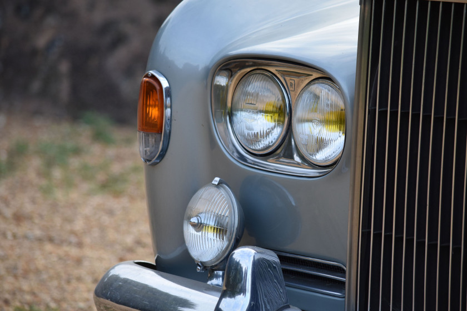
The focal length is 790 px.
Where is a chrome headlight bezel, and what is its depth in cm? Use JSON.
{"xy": [288, 145], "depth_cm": 134.3}
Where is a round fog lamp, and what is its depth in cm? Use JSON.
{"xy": [212, 223], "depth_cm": 132.2}
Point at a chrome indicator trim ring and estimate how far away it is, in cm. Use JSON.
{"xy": [165, 119], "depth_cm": 140.4}
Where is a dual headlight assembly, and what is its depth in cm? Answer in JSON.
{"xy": [274, 115], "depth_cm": 134.4}
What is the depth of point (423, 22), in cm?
108.5
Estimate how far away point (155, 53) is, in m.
1.437
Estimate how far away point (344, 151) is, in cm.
125.0
